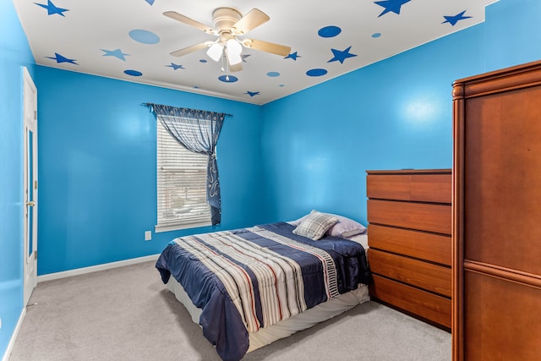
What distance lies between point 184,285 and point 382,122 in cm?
271

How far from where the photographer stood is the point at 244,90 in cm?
437

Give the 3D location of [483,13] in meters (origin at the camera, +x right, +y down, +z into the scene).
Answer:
(1.74, -1.36, 2.30)

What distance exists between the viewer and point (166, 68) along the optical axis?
137 inches

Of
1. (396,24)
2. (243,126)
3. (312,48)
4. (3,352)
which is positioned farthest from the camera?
(243,126)

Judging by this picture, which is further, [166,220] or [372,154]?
[166,220]

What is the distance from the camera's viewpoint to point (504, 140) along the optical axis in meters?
0.90

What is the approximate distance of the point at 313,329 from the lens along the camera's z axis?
231cm

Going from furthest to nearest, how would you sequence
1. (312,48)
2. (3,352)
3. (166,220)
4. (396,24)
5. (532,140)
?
(166,220) > (312,48) > (396,24) > (3,352) > (532,140)

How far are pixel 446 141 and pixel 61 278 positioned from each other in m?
4.53

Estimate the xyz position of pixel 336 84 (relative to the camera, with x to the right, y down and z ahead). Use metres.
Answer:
(0.90, -1.30, 3.80)

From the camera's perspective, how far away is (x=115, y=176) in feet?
12.4

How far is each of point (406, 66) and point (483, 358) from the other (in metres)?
2.83

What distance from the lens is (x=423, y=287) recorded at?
2334mm

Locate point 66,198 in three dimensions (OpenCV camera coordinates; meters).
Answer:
(-2.51, 0.22, 3.47)

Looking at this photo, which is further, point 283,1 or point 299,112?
point 299,112

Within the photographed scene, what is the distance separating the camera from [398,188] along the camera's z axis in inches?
97.6

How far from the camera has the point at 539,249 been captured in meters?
0.84

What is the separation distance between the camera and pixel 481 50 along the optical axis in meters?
2.45

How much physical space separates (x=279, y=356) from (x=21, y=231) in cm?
241

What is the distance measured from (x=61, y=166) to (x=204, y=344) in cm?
283

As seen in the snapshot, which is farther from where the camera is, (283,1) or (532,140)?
(283,1)

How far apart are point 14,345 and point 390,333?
2.83 m
